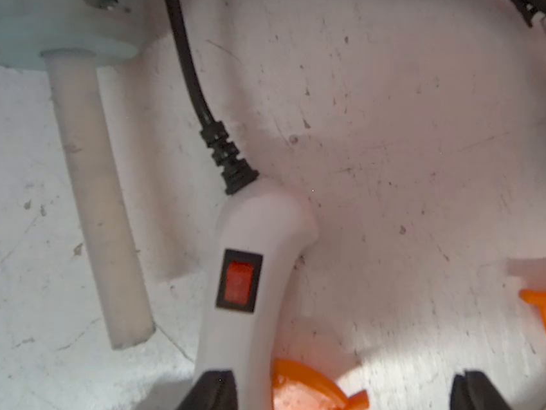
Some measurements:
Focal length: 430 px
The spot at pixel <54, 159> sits 15 cm from the camera.
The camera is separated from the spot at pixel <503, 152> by 13 cm.
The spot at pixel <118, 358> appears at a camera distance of 16 cm.
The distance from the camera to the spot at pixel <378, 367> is 15 cm.
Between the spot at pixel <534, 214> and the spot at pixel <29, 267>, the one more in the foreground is the spot at pixel <534, 214>.
